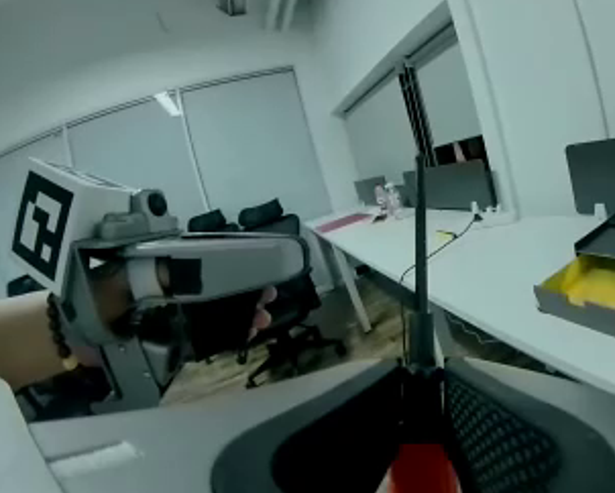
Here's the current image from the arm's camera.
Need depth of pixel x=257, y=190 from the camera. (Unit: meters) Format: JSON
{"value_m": 3.109}

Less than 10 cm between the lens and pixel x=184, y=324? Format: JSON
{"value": false}

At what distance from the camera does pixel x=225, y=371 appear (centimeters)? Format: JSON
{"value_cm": 237.7}

